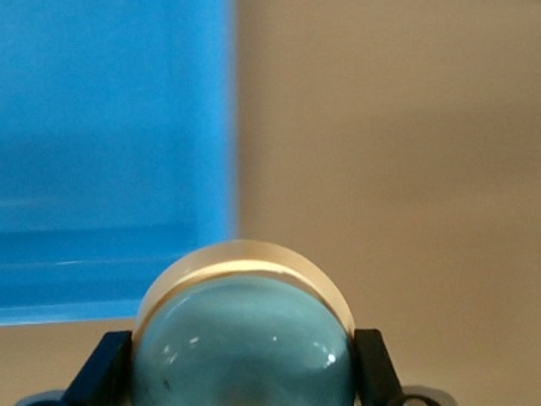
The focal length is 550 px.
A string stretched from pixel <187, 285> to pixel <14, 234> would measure 24.5 centimeters.
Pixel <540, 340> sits 44.8 centimeters from the camera.
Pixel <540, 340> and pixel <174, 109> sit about 34.6 centimeters from each other.
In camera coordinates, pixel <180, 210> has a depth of 34.7 centimeters.
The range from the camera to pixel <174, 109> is 31.4 centimeters.
